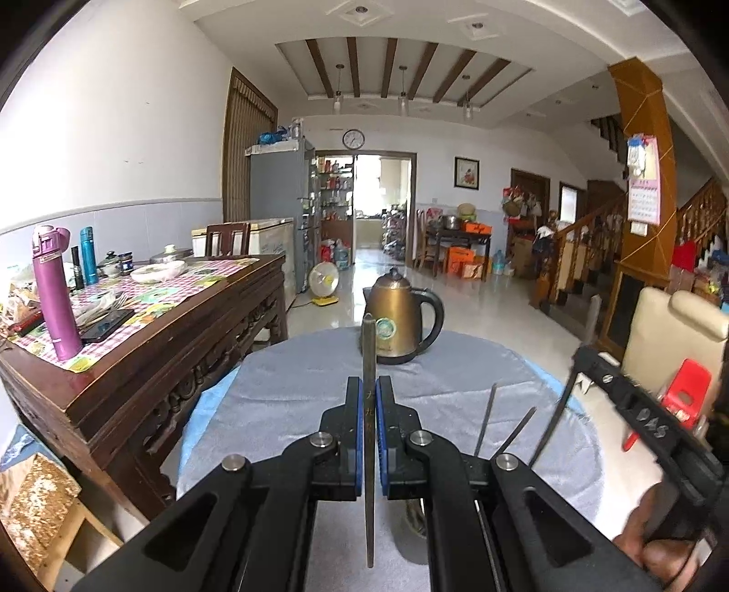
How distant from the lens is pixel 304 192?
2.961 meters

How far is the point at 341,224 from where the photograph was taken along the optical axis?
15.428 ft

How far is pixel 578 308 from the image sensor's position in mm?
2459

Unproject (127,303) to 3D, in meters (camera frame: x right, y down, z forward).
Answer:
(-0.558, -0.022, 0.486)

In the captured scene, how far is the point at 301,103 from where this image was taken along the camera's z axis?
130.85 inches

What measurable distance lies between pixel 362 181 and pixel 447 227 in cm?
179.5

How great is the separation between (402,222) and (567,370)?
3886 millimetres

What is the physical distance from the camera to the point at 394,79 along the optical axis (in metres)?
2.666

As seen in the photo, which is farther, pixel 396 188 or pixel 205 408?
pixel 396 188

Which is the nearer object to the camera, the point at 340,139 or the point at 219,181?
the point at 219,181

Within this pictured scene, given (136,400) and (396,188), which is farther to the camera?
(396,188)

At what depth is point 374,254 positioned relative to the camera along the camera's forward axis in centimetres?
504.8

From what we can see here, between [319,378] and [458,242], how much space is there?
13.961 feet

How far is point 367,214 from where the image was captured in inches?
191.89

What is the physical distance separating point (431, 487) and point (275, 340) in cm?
111.9

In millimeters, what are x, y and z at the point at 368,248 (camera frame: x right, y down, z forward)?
(83, -1191, 5134)

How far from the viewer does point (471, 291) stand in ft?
11.655
